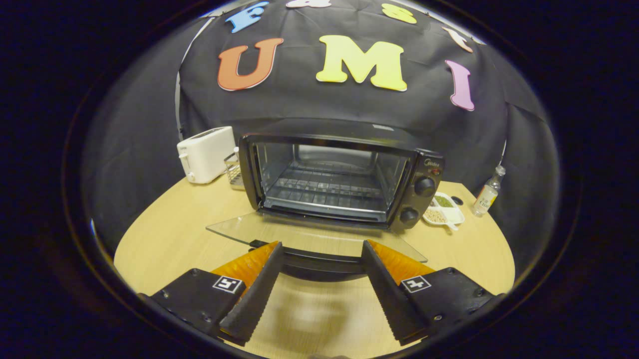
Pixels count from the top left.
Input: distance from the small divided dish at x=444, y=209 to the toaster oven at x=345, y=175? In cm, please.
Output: 31.9
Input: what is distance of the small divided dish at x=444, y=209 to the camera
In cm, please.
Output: 35.7
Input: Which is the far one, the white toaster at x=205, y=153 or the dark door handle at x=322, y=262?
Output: white toaster
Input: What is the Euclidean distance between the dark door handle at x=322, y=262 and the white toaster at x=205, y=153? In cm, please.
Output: 48.1
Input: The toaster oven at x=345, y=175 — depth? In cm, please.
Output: 44.7
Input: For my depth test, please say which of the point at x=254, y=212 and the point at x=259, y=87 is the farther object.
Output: point at x=259, y=87
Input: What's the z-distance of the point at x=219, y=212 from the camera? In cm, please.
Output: 33.2
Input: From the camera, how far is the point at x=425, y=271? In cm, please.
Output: 7.4
